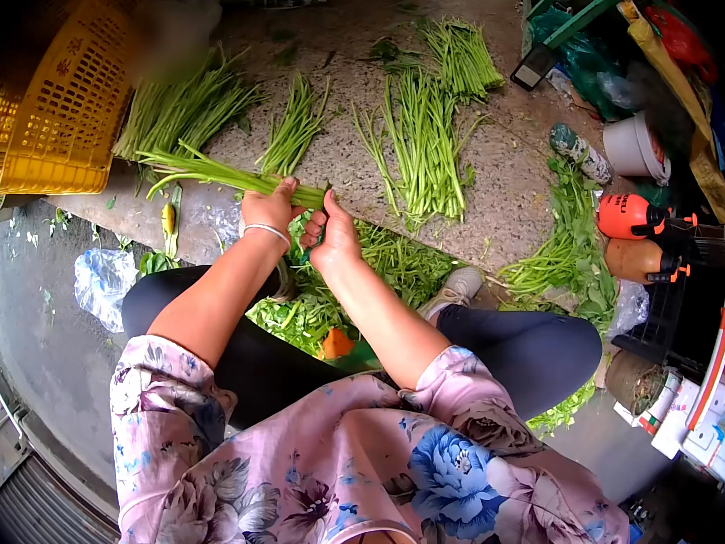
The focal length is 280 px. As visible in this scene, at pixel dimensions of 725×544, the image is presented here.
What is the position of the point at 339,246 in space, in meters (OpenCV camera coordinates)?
(-0.028, -0.031, 0.346)

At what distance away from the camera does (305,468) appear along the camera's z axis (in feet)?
0.611

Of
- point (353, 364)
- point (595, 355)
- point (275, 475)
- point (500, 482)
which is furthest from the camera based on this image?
point (353, 364)

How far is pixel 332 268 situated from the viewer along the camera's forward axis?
0.346 meters

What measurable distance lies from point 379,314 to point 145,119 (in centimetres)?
60.0

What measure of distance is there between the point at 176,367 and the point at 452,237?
55.4 cm

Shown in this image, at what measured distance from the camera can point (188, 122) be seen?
0.425 meters

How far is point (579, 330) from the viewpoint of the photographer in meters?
0.359

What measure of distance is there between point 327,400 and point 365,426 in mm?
46

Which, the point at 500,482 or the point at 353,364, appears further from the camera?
the point at 353,364

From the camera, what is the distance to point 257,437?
0.184 meters

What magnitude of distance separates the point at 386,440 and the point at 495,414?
0.353 feet

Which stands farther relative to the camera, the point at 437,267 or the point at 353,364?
the point at 437,267

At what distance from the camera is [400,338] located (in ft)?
1.021

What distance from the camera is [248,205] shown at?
31.1 cm

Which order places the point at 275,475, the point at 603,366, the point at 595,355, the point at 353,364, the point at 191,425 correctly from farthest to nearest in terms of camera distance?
the point at 603,366
the point at 353,364
the point at 595,355
the point at 191,425
the point at 275,475

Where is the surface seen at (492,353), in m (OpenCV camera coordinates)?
(0.230, 0.141, 0.442)

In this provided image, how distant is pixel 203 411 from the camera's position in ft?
0.700

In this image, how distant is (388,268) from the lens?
58.8 cm

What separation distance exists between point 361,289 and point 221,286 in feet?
0.527

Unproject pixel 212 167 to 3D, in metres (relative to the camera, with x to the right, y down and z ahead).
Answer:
(-0.183, -0.131, 0.291)

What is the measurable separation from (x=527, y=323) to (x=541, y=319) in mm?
28

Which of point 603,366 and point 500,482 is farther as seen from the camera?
point 603,366
